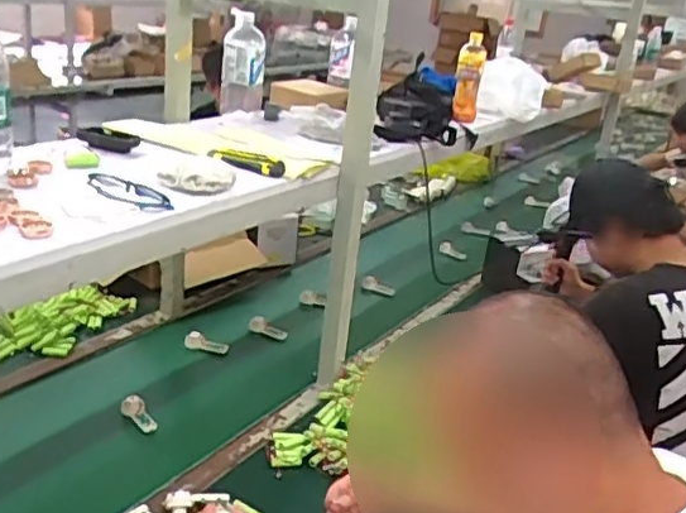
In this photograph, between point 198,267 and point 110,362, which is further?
point 198,267

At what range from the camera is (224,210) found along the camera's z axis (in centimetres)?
104.9

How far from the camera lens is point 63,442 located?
1291 mm

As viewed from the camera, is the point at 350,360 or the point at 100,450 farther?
the point at 350,360

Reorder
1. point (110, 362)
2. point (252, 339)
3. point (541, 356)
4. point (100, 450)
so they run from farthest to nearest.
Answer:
point (252, 339)
point (110, 362)
point (100, 450)
point (541, 356)

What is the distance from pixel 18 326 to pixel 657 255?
138.3 centimetres

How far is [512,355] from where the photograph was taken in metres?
0.697

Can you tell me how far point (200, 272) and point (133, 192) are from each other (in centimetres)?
81.8

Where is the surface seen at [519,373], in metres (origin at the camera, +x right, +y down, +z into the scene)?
(0.169, 0.112, 0.701)

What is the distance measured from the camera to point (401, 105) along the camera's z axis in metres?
1.731

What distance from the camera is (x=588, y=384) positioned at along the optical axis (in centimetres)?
70.0

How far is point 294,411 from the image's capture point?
1.385 meters

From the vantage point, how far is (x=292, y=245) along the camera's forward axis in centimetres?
201.2

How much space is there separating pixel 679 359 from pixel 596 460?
0.890 meters

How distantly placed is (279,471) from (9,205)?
1.976 ft

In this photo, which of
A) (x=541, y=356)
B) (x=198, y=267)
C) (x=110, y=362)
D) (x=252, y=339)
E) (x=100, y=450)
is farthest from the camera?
(x=198, y=267)

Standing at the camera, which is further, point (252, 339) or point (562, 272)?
point (562, 272)

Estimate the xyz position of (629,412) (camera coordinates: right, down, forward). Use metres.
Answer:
(0.279, 0.152, 0.717)

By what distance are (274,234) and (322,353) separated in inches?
19.69

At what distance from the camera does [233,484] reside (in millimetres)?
1141

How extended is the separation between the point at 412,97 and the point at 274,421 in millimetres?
843

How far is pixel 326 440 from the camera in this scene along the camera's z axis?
1251 mm

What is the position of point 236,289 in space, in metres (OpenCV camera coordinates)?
(-0.273, 0.086, 1.869)
